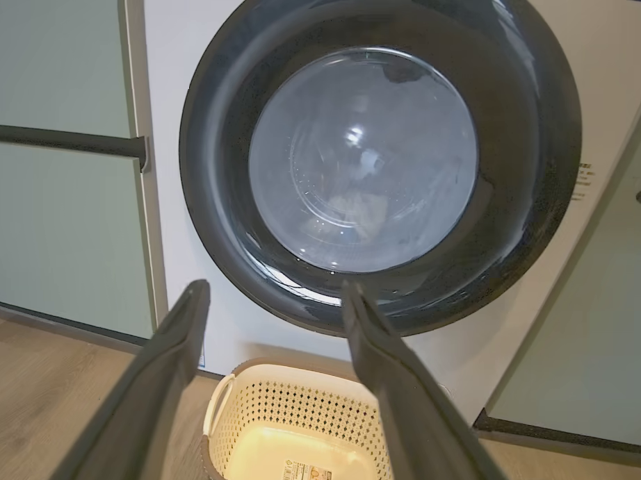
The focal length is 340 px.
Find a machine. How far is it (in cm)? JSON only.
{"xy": [274, 285], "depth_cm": 53.0}
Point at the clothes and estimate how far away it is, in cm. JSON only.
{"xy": [355, 212], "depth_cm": 49.3}
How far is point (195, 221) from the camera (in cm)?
51.1
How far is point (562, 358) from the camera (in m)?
0.500
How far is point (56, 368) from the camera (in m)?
0.758
